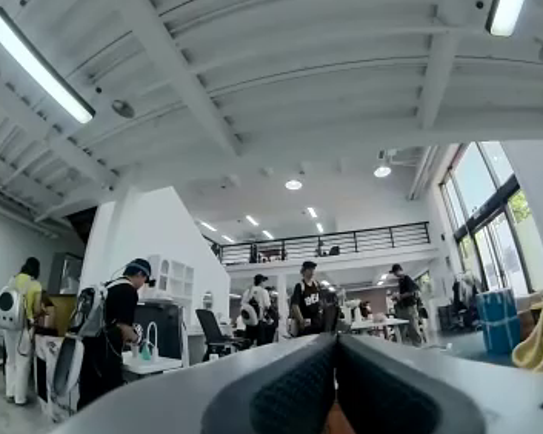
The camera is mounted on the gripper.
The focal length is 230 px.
Does the spot at 516,180 appear deeper in the image than the spot at 539,297? Format: JSON
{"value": true}
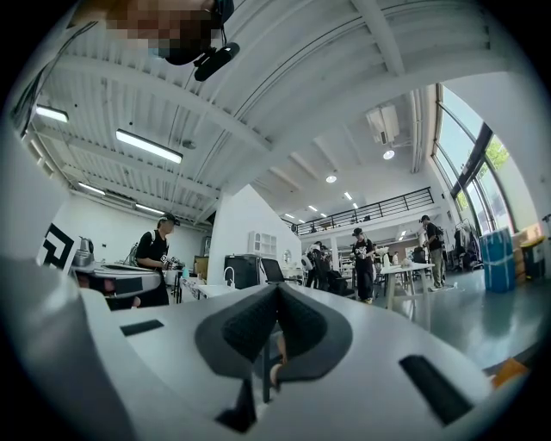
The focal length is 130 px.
Does the spot at 374,124 appear deeper in the image than the spot at 180,173? Format: JSON
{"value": true}
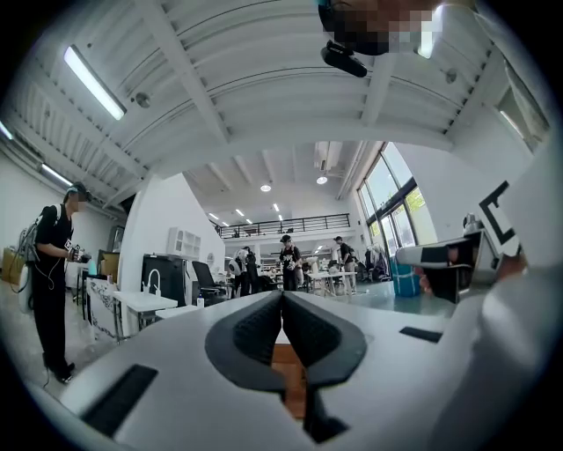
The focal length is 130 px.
Does the spot at 165,171 appear deeper in the image than the spot at 384,202? Format: JSON
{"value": false}
